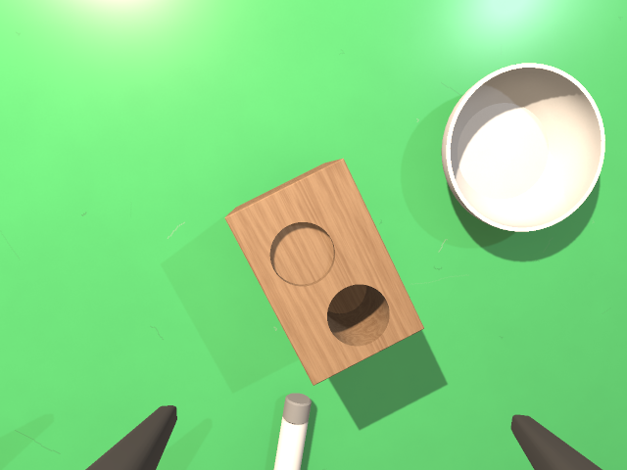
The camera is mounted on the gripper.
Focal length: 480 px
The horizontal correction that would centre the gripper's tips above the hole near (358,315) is 2.1 cm.
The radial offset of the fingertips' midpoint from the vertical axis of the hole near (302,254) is 2.8 cm.
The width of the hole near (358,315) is 2.9 cm.
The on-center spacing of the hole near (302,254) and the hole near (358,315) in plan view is 3.8 cm.
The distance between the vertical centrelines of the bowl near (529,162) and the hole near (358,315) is 12.6 cm.
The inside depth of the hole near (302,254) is 0.4 cm.
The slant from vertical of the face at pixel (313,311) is 90 deg.
